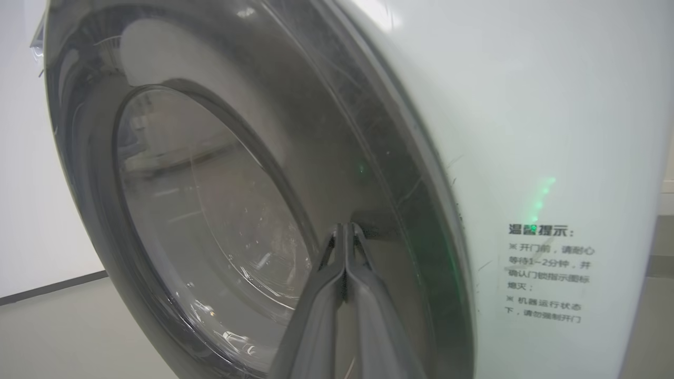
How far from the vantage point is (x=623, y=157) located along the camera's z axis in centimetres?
7.8

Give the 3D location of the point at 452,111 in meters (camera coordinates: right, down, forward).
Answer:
(0.047, -0.031, 0.103)

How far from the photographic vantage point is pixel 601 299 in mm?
92

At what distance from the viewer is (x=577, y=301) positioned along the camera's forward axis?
3.81 inches

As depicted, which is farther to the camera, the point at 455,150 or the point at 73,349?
the point at 73,349

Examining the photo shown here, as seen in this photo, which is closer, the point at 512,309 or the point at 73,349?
the point at 512,309

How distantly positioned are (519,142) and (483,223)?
0.037 metres

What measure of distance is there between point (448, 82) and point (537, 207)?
0.058 meters

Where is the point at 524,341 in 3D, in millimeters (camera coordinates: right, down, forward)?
(86, 70, 114)

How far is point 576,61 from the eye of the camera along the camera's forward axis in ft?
0.254

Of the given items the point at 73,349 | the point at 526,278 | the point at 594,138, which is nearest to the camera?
the point at 594,138

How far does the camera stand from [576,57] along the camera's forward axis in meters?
0.077

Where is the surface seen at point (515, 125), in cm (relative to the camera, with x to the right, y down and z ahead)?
(6.5, -2.3, 9.2)

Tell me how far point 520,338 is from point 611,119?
0.320ft

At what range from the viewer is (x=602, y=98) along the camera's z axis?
77 millimetres

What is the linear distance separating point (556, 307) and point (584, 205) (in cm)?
4.5

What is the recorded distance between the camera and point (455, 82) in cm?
9.8

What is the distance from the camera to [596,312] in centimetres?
9.4

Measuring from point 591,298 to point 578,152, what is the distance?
0.187 ft

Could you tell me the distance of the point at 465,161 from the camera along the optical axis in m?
0.107

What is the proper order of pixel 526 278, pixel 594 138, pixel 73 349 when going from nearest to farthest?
pixel 594 138 → pixel 526 278 → pixel 73 349

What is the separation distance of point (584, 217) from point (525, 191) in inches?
0.81

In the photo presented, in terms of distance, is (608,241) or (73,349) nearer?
(608,241)
